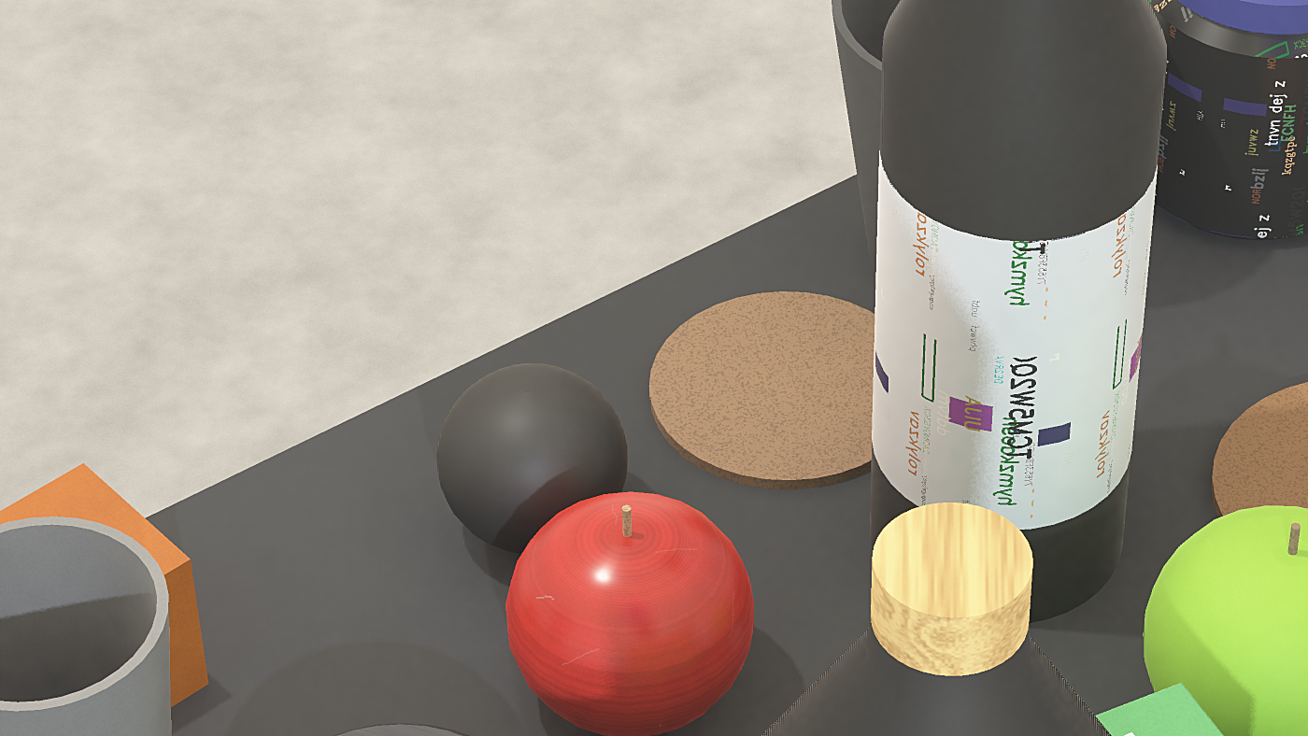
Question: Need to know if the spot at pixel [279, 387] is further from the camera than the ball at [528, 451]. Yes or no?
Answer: yes

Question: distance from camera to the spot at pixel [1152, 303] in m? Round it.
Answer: It's 1.2 m away.

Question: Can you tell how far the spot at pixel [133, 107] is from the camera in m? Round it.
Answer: Looks like 2.7 m.

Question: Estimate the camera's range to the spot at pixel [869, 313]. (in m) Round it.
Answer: 1.2 m.

